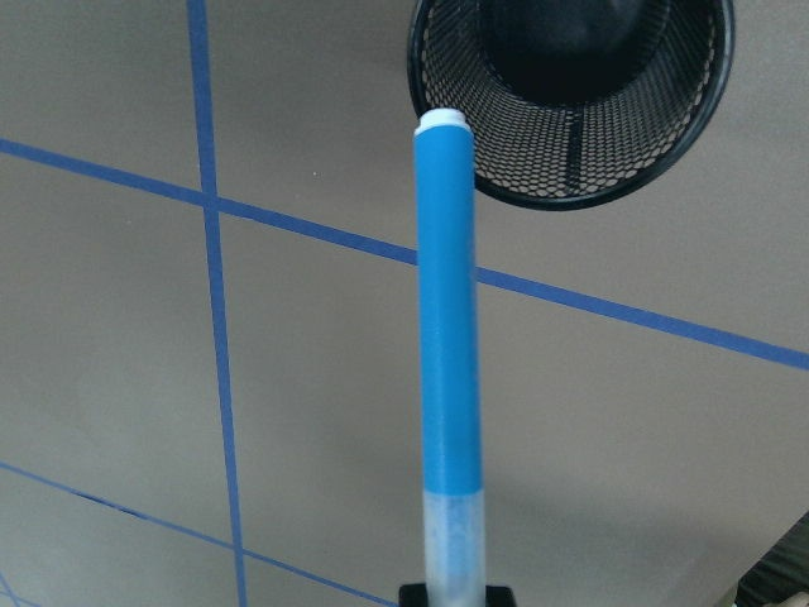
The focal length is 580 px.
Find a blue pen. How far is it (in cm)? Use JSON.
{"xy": [449, 355], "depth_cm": 13.7}
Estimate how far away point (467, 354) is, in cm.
13.8
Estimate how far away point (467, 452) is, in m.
0.139
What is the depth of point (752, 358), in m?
0.315
